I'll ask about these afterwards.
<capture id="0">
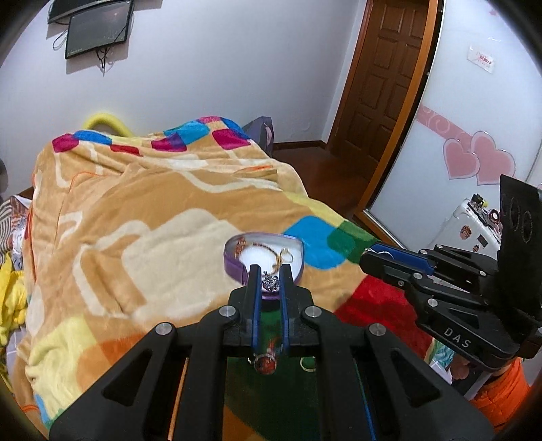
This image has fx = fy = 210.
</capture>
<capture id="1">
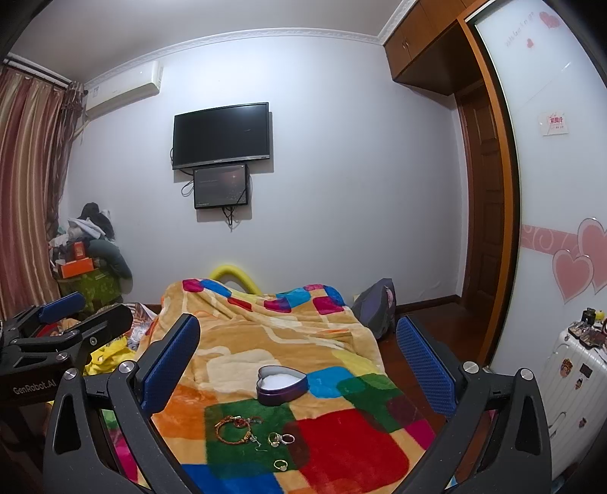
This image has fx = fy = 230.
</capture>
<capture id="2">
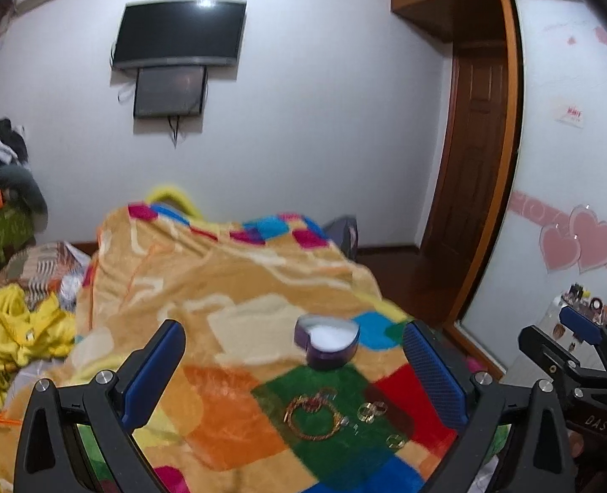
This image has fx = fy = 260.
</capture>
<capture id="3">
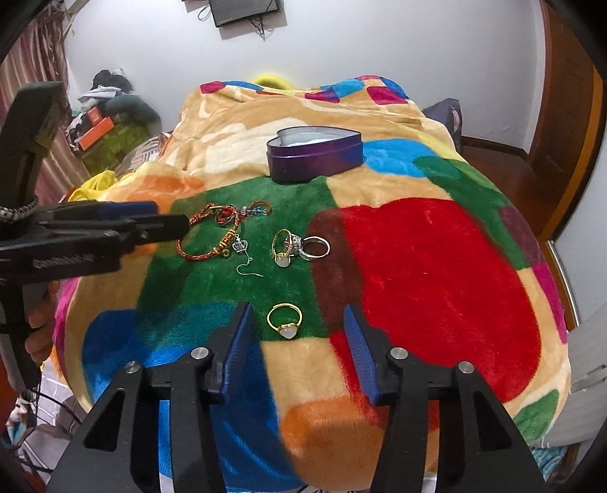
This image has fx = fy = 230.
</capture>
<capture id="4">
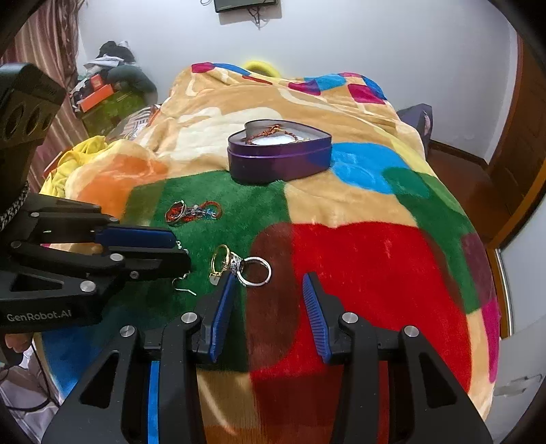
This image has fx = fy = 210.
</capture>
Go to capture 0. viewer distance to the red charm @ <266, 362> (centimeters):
16.6
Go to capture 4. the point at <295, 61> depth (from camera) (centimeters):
104.8
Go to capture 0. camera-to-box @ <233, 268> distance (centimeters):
23.5
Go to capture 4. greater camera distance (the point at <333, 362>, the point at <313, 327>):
point at <313, 327>
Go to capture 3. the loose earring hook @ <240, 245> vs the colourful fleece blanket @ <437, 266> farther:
loose earring hook
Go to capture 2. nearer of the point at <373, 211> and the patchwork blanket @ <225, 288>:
patchwork blanket @ <225, 288>
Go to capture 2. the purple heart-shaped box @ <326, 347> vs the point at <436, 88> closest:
purple heart-shaped box @ <326, 347>
